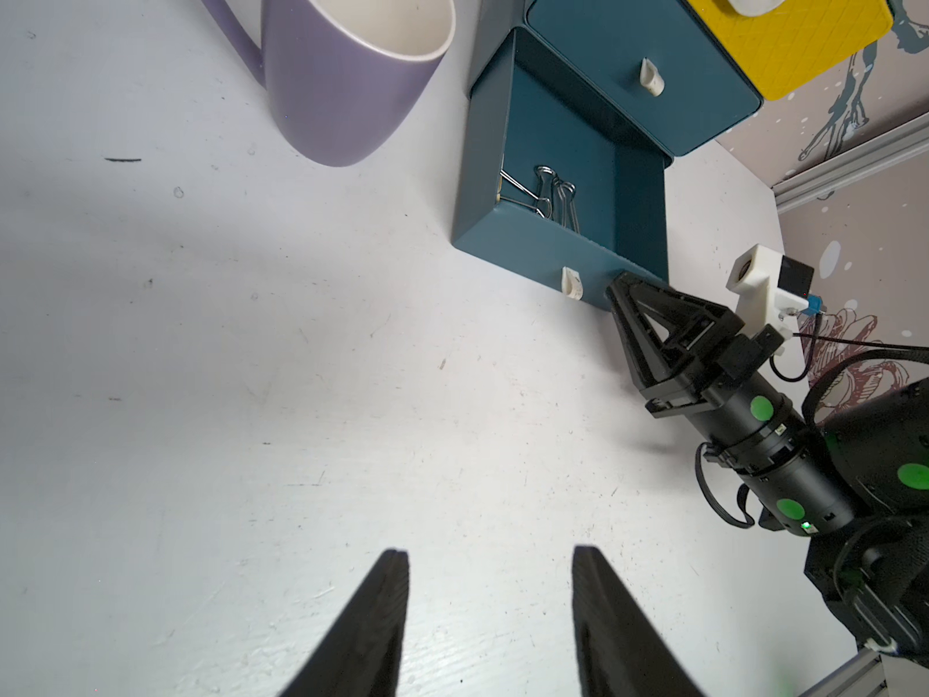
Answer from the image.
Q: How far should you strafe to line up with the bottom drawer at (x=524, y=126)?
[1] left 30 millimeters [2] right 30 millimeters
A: [2]
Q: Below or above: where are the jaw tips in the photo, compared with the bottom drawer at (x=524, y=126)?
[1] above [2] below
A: [2]
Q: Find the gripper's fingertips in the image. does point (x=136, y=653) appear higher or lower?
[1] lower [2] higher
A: [1]
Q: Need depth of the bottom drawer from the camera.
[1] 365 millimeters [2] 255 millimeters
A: [1]
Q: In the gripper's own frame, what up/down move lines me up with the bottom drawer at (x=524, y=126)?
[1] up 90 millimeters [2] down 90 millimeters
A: [1]
